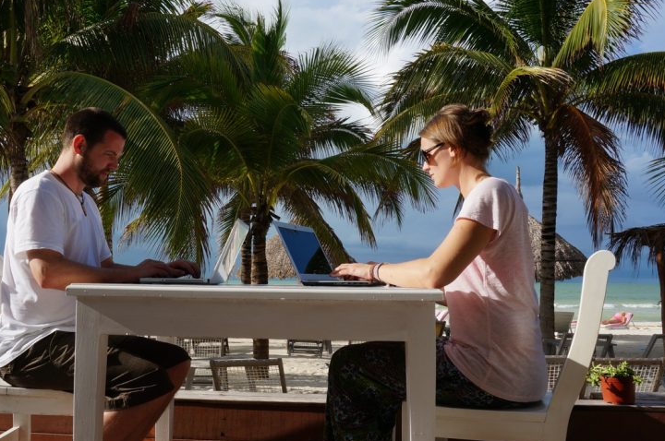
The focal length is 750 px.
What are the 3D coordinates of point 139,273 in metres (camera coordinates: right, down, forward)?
(-0.63, 0.17, 2.42)

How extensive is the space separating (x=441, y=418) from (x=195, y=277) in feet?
2.91

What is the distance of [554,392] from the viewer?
235cm

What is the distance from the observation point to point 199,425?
3199 millimetres

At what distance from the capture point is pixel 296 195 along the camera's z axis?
15.5 meters

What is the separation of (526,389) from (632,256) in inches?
585

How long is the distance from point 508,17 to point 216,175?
610 cm

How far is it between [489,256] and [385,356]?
44 centimetres

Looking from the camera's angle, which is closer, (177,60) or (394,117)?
(177,60)

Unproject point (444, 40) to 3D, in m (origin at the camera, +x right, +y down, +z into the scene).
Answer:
(2.07, -3.35, 14.02)

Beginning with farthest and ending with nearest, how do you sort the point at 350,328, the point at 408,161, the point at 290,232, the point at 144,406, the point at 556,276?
the point at 556,276, the point at 408,161, the point at 290,232, the point at 144,406, the point at 350,328

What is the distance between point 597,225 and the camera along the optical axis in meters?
14.4

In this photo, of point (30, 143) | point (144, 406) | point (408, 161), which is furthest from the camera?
point (408, 161)

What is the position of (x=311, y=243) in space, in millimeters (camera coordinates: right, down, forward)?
(-86, 91, 3042)

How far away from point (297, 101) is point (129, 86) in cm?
320

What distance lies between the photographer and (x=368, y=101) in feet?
46.5

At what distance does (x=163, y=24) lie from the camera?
396 inches

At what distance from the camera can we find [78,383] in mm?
2062

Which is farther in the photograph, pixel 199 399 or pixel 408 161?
pixel 408 161

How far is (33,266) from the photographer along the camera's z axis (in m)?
2.32

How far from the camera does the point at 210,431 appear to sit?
3193 millimetres

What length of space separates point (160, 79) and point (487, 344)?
916cm

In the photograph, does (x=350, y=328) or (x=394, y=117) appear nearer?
(x=350, y=328)
